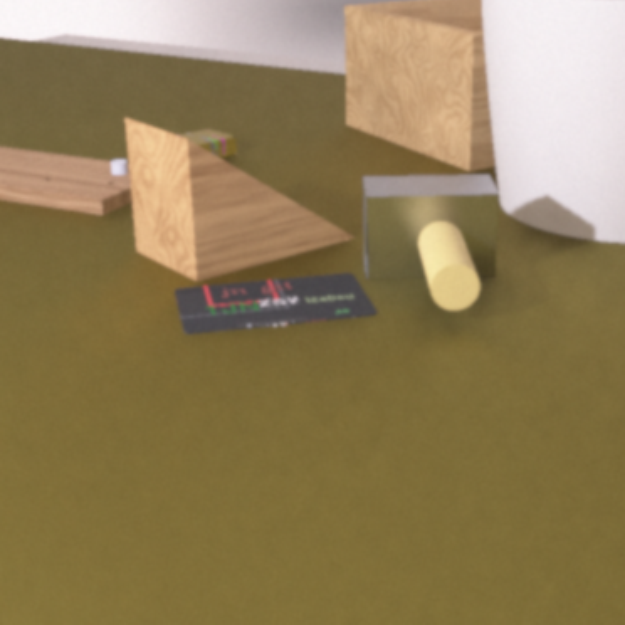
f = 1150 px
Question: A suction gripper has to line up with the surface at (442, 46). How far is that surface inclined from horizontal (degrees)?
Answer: 90

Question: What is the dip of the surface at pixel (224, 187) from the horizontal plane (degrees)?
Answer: 90

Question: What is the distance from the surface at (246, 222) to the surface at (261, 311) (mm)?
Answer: 65

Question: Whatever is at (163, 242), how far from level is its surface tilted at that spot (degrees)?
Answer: 90

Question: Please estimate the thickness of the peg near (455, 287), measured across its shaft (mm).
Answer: 21

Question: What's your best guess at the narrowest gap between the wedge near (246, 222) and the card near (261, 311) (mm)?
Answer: 9

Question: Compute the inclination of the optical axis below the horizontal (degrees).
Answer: 23

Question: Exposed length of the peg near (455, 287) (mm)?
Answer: 59

